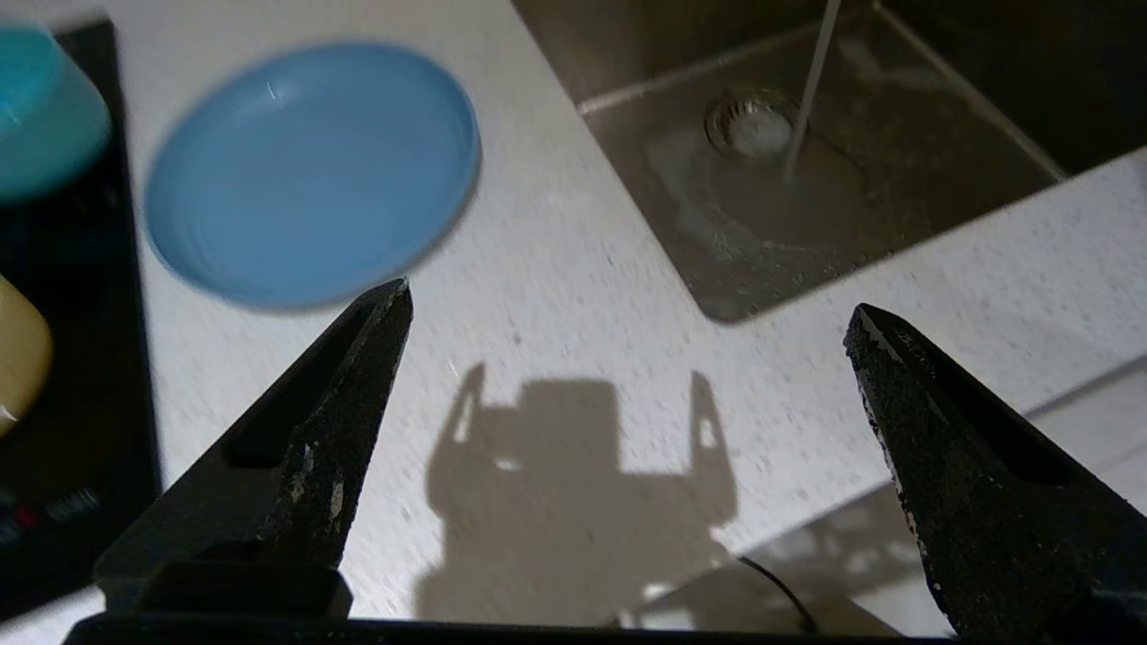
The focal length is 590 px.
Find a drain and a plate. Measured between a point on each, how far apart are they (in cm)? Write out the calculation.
Drain: at (750, 117), depth ≈ 68.6 cm
Plate: at (316, 168), depth ≈ 37.2 cm
Gap in the image plane ≈ 39.9 cm
Depth gap = 68.6 - 37.2 = 31.4 cm
Straight-line distance = √(gap in the image plane² + depth gap²) = √(39.9² + 31.4²) = 50.8 cm
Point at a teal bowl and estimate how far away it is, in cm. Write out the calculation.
Location: (54, 110)
Edges: (55, 42), (55, 187)
Size in pixels = 187 - 42 = 145 px
True size ≈ 8.6 cm
Depth = focal length × true size / size in pixels = 590 × 8.6 / 145 = 35.0 cm
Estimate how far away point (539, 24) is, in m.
0.579
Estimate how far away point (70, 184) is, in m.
0.375
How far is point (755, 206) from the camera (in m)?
0.636
